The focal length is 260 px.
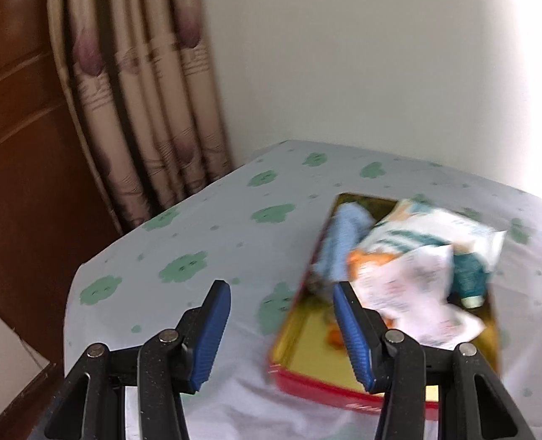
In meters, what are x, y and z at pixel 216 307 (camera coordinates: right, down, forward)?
(-0.021, 0.034, 0.094)

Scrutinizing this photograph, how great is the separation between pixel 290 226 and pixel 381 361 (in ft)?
0.945

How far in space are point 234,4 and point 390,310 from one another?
0.752 meters

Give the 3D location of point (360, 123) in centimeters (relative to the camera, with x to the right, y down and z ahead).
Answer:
(19.9, -21.6, 52.0)

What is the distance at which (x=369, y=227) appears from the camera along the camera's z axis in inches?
10.19

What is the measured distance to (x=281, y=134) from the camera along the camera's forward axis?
26.47 inches

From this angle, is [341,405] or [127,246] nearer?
[341,405]

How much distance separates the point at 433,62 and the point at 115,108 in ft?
2.407

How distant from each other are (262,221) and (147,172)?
0.466 metres

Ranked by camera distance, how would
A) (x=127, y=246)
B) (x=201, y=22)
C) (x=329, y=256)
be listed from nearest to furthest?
1. (x=329, y=256)
2. (x=127, y=246)
3. (x=201, y=22)

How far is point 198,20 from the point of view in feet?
1.831

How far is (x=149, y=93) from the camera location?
57.6cm

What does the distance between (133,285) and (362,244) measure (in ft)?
0.871

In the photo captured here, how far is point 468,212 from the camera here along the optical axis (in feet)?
1.064

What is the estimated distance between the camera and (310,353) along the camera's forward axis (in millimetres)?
196

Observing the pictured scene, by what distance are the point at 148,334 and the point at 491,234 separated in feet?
1.129

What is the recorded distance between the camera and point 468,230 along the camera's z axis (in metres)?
0.181

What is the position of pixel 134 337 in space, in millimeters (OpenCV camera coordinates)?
(-139, 119, 214)

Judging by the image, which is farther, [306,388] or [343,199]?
[343,199]

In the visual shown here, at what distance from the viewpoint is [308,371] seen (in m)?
0.182

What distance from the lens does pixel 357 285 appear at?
186 mm

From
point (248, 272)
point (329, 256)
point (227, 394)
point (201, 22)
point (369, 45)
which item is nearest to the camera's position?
point (227, 394)

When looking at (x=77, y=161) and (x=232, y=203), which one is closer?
(x=232, y=203)
